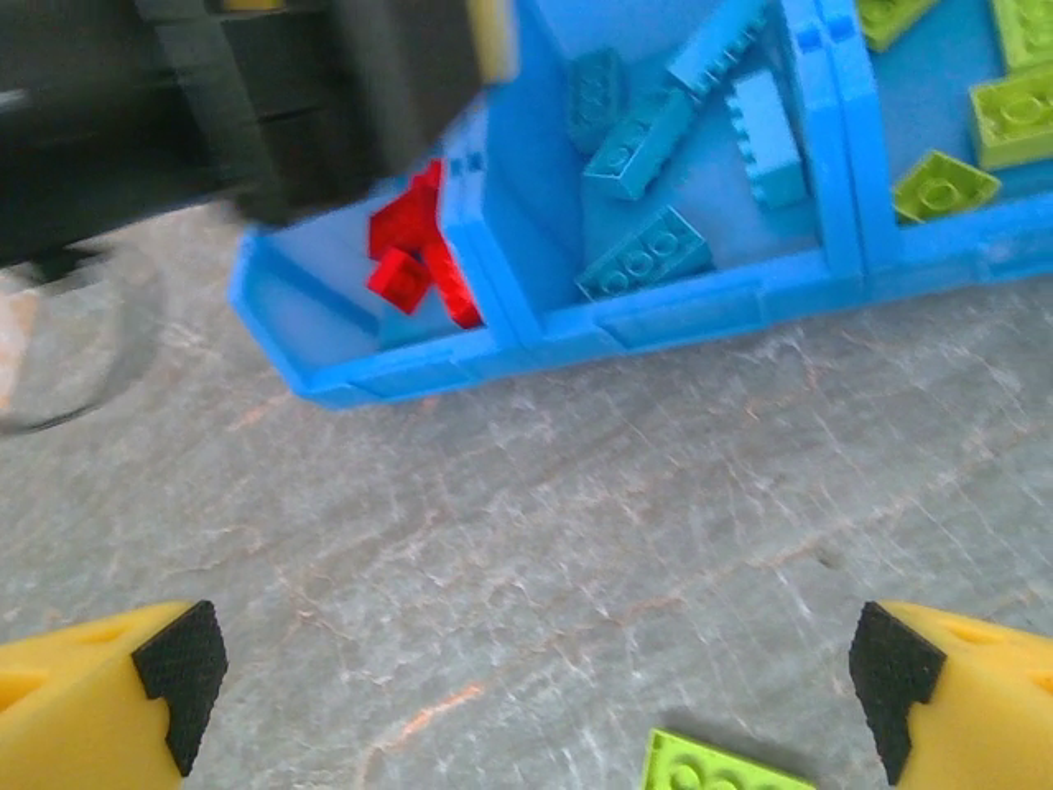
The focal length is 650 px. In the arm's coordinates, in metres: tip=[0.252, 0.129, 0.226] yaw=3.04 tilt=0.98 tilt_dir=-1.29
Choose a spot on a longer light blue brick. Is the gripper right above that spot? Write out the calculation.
Longer light blue brick: at (765, 140)
Spot straight below the gripper: (786, 660)
Error right in the image ≈ 0.033 m (as if seen from straight overhead; perspective puts the point's pixel left of the landing spot)
Error up in the image ≈ 0.235 m
Image right, in the arm's axes = (cos(yaw), sin(yaw)) = (cos(3.04), sin(3.04)) = (-0.995, 0.101)
Image up, in the arm's axes = (-sin(yaw), cos(yaw)) = (-0.101, -0.995)
Move = error right × image right + error up × image up = 0.033 × (-0.995, 0.101) + 0.235 × (-0.101, -0.995) = (-0.057, -0.230) m
Target = tip + move = (0.252, 0.129) + (-0.057, -0.230) = (0.195, -0.101) m
Length of the move = √((-0.057)² + (-0.230)²) = 0.237 m
Lined up (within 0.02 m)? 0.237 ≥ 0.02, so no
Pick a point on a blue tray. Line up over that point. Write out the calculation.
Blue tray: at (524, 223)
Spot straight below the gripper: (786, 660)
Error right in the image ≈ -0.078 m
Error up in the image ≈ 0.196 m
Image right, in the arm's axes = (cos(yaw), sin(yaw)) = (cos(3.04), sin(3.04)) = (-0.995, 0.101)
Image up, in the arm's axes = (-sin(yaw), cos(yaw)) = (-0.101, -0.995)
Move = error right × image right + error up × image up = -0.078 × (-0.995, 0.101) + 0.196 × (-0.101, -0.995) = (0.058, -0.203) m
Target = tip + move = (0.252, 0.129) + (0.058, -0.203) = (0.310, -0.074) m
Length of the move = √(0.058² + (-0.203)²) = 0.211 m
Lined up to begin with (within 0.02 m)? 0.211 ≥ 0.02, so no
